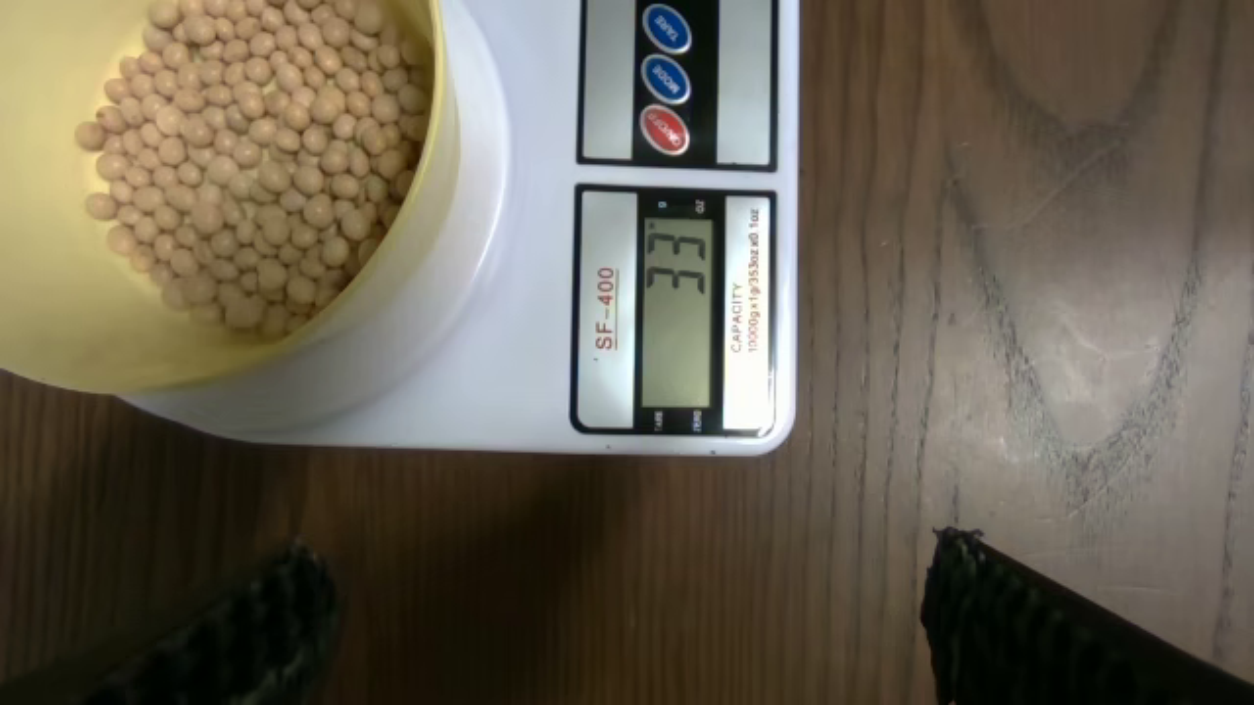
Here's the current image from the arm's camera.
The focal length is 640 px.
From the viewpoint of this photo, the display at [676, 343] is 6.9 inches away.
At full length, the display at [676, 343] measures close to 2.0 inches.
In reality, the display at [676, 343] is 0.7 inches wide.
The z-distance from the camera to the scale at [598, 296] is 6.9 inches.
